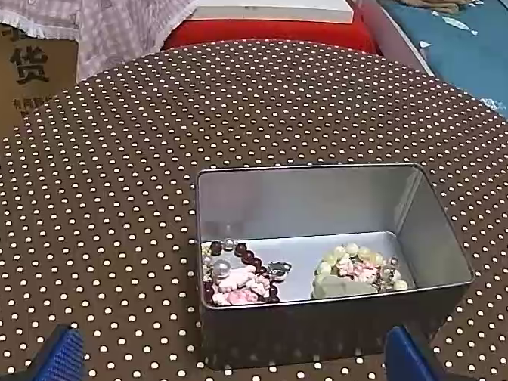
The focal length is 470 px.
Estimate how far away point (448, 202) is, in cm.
35.8
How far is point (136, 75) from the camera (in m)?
0.474
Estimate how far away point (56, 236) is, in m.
0.321
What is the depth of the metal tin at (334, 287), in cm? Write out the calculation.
Physical span ~ 11.4 cm
Opposite edges: (329, 166), (338, 357)
Span in the image = sqrt((338 - 329)**2 + (357 - 166)**2) = 191 px
Distance = focal length * physical span / span in the image = 470 * 11.4 / 191 = 28.1 cm
